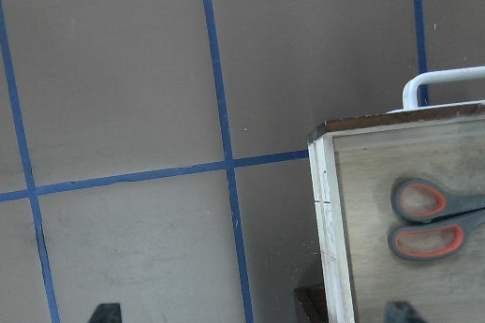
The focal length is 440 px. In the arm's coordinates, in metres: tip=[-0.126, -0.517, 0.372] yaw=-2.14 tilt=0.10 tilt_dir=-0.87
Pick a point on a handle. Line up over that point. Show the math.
Handle: at (458, 75)
Where the gripper would land: (228, 200)
Gap right in the picture ≈ 0.197 m
Gap up in the picture ≈ 0.119 m
Picture right, in the arm's axes = (cos(yaw), sin(yaw)) = (cos(-2.14), sin(-2.14)) = (-0.539, -0.842)
Picture up, in the arm's axes = (-sin(yaw), cos(yaw)) = (0.842, -0.539)
Move = gap right × picture right + gap up × picture up = 0.197 × (-0.539, -0.842) + 0.119 × (0.842, -0.539) = (-0.006, -0.230) m
Goal = tip + move = (-0.126, -0.517) + (-0.006, -0.230) = (-0.132, -0.747) m
Distance to move = √((-0.006)² + (-0.230)²) = 0.230 m
Lined up to begin with (within 0.02 m)? 0.230 ≥ 0.02, so no
